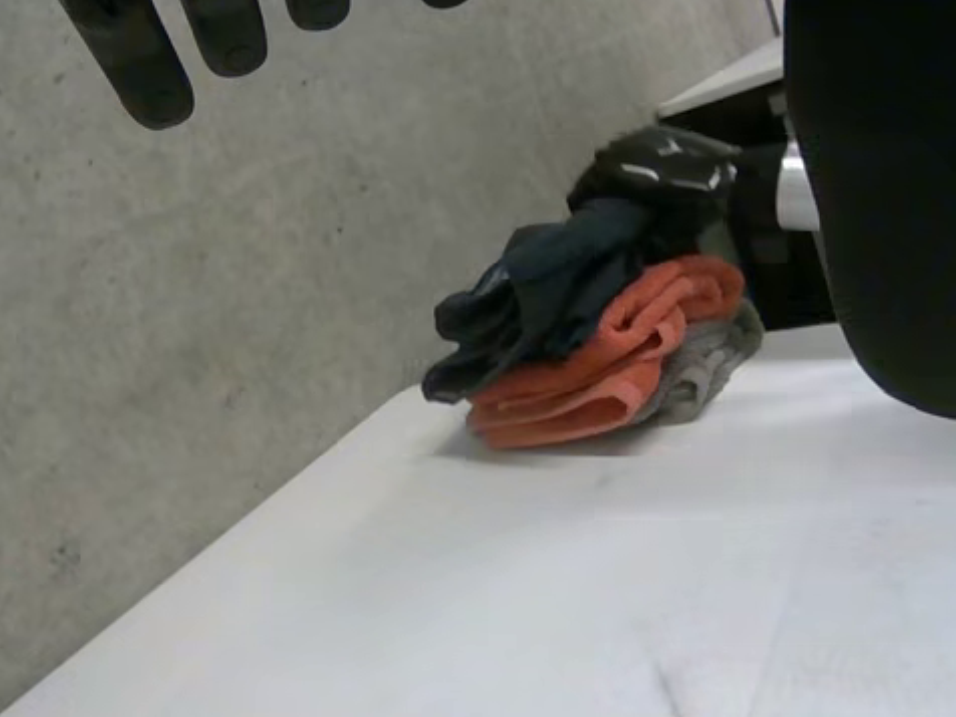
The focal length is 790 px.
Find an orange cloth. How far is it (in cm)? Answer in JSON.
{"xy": [589, 394], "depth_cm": 57.7}
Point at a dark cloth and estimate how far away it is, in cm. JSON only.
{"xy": [535, 306], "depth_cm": 57.3}
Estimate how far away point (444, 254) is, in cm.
108.1
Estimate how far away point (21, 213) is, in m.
0.661
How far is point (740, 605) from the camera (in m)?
0.398
